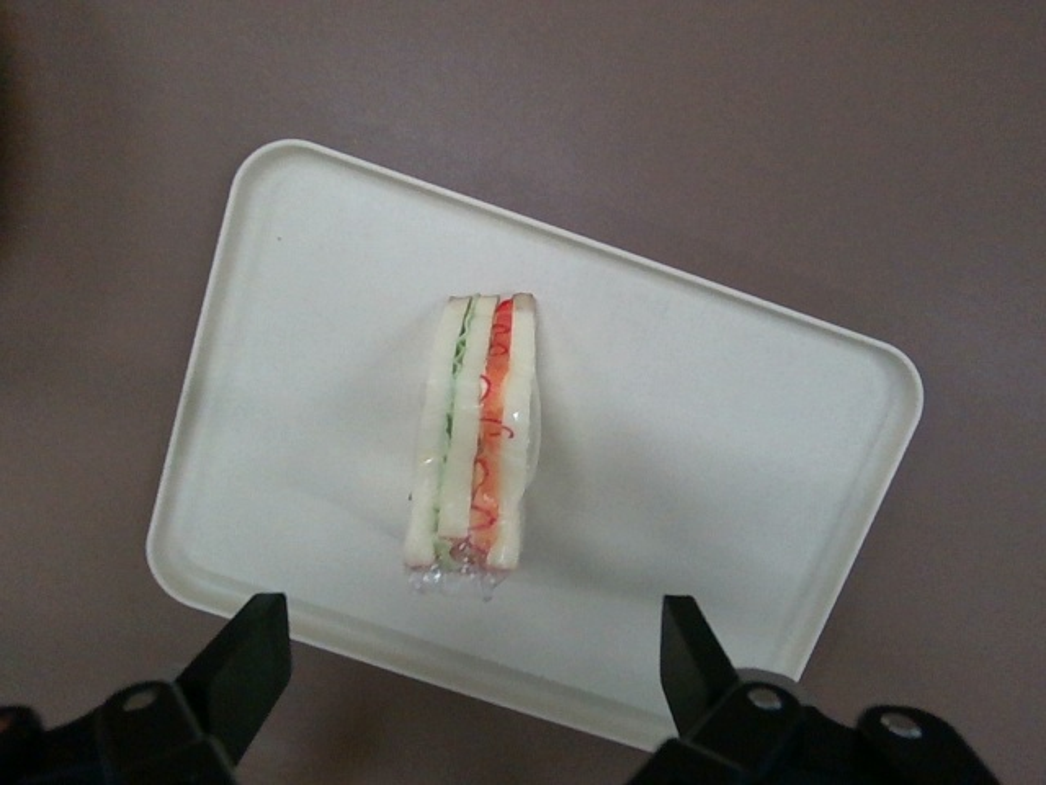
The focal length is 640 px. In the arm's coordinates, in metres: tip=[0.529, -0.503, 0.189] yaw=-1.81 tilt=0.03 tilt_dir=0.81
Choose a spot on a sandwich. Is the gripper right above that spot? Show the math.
Sandwich: pixel (476, 439)
Going straight down, the gripper lands at: (503, 488)
Error right in the image ≈ -0.013 m
Error up in the image ≈ 0.018 m
Image right, in the arm's axes = (cos(yaw), sin(yaw)) = (cos(-1.81), sin(-1.81)) = (-0.237, -0.972)
Image up, in the arm's axes = (-sin(yaw), cos(yaw)) = (0.972, -0.237)
Move = error right × image right + error up × image up = -0.013 × (-0.237, -0.972) + 0.018 × (0.972, -0.237) = (0.021, 0.008) m
New position = tip + move = (0.529, -0.503) + (0.021, 0.008) = (0.550, -0.495) m
Length of the move = √(0.021² + 0.008²) = 0.022 m
Lined up (within 0.02 m)? 0.022 ≥ 0.02, so no
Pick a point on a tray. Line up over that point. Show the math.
Tray: pixel (703, 442)
Going straight down, the gripper lands at: (503, 488)
Error right in the image ≈ 0.105 m
Error up in the image ≈ 0.001 m
Image right, in the arm's axes = (cos(yaw), sin(yaw)) = (cos(-1.81), sin(-1.81)) = (-0.237, -0.972)
Image up, in the arm's axes = (-sin(yaw), cos(yaw)) = (0.972, -0.237)
Move = error right × image right + error up × image up = 0.105 × (-0.237, -0.972) + 0.001 × (0.972, -0.237) = (-0.024, -0.102) m
New position = tip + move = (0.529, -0.503) + (-0.024, -0.102) = (0.505, -0.605) m
Length of the move = √((-0.024)² + (-0.102)²) = 0.105 m
Lined up before the move (within 0.02 m)? 0.105 ≥ 0.02, so no
